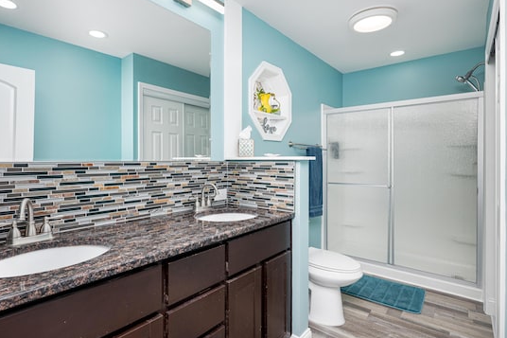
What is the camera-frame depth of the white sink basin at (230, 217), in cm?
180.9
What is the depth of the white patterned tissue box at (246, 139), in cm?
206.8
